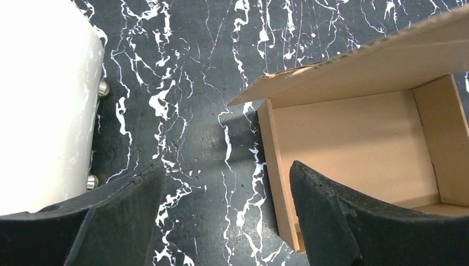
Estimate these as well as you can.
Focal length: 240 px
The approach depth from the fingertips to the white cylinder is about 7.5 centimeters.
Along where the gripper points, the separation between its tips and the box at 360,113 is 17.6 centimeters.
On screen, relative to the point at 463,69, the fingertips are lower.
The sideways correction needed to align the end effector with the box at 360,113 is 20.2 centimeters right.
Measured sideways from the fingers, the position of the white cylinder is 12.6 centimeters left.
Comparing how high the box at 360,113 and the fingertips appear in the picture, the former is higher.
